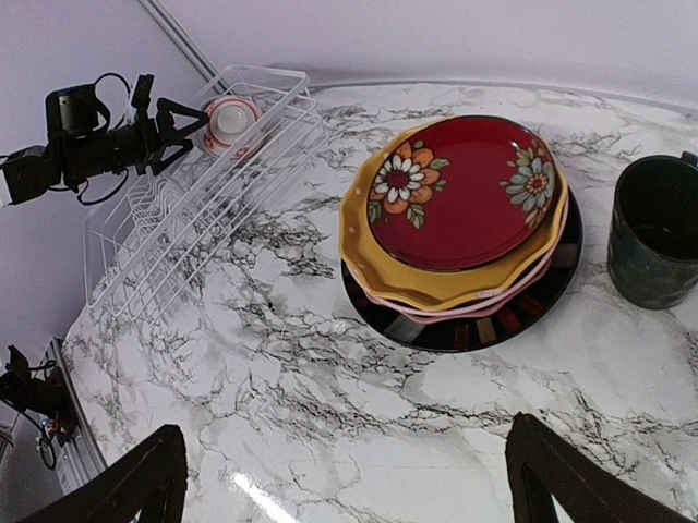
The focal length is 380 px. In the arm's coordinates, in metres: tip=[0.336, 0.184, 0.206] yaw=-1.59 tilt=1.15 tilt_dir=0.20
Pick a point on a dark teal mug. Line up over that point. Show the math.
Dark teal mug: at (662, 209)
Going straight down, the gripper lands at: (461, 471)
Gap right in the picture ≈ 0.210 m
Gap up in the picture ≈ 0.147 m
Picture right, in the arm's axes = (cos(yaw), sin(yaw)) = (cos(-1.59), sin(-1.59)) = (-0.019, -1.000)
Picture up, in the arm's axes = (-sin(yaw), cos(yaw)) = (1.000, -0.019)
Move = gap right × picture right + gap up × picture up = 0.210 × (-0.019, -1.000) + 0.147 × (1.000, -0.019) = (0.143, -0.213) m
Goal = tip + move = (0.336, 0.184) + (0.143, -0.213) = (0.479, -0.029) m
Length of the move = √(0.143² + (-0.213)²) = 0.257 m
Lined up before moving (within 0.02 m)? 0.257 ≥ 0.02, so no
